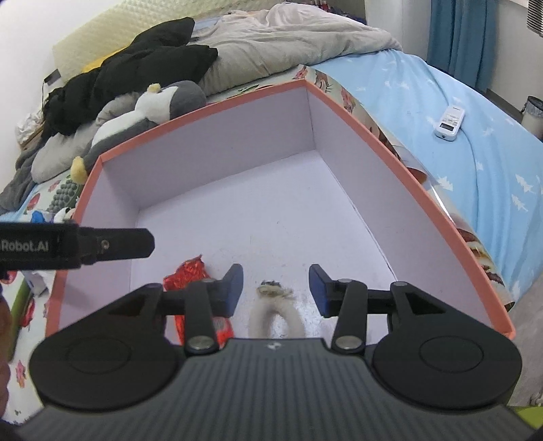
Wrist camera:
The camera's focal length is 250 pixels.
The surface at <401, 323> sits 60 millimeters from the camera.
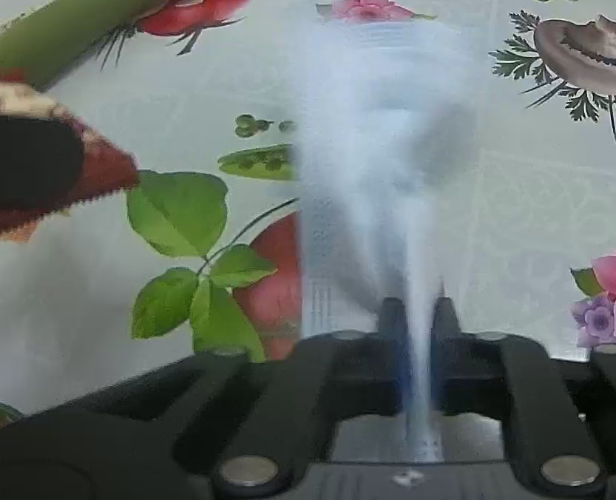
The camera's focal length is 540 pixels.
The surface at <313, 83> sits 183 millimeters from the camera.
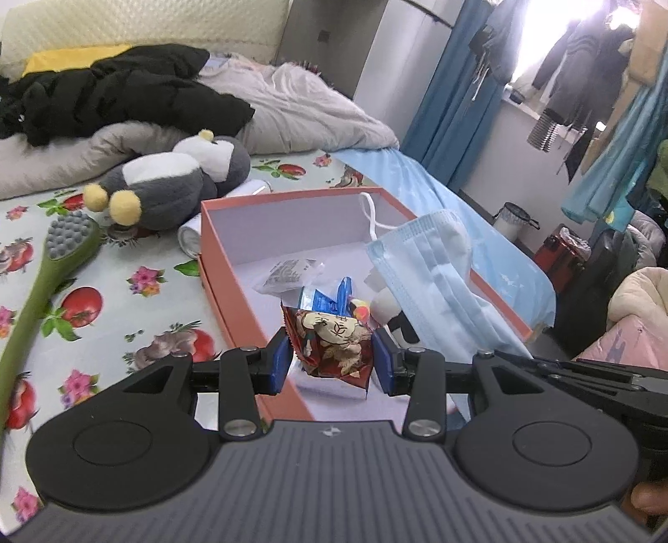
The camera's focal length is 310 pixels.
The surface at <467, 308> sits 199 millimeters from the camera.
